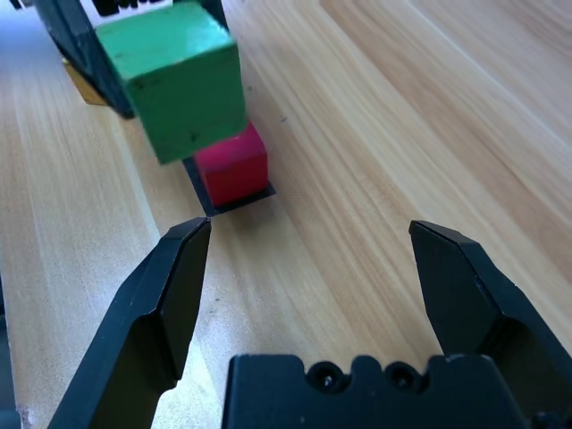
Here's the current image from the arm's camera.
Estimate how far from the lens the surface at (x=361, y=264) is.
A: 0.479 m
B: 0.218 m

B: 0.218 m

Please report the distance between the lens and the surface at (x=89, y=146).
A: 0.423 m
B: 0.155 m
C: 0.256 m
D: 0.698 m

C: 0.256 m

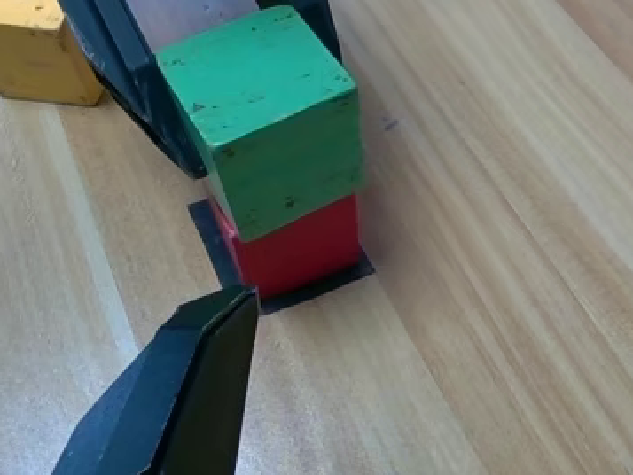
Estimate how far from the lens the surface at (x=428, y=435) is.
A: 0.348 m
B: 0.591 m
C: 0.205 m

C: 0.205 m

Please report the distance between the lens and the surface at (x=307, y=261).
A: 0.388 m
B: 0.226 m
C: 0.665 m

B: 0.226 m

